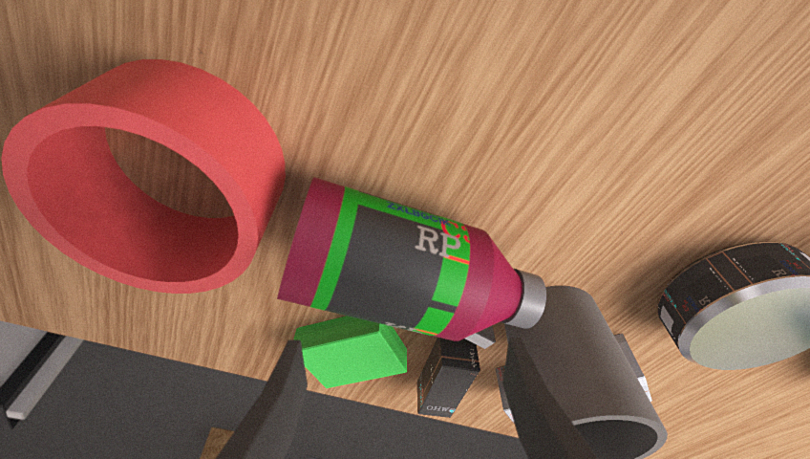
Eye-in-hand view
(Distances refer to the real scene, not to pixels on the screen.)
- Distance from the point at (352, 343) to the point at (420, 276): 11.0 centimeters
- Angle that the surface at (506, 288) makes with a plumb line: 31°
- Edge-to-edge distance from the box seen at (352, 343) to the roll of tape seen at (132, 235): 9.1 centimeters
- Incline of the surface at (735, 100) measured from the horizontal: 0°
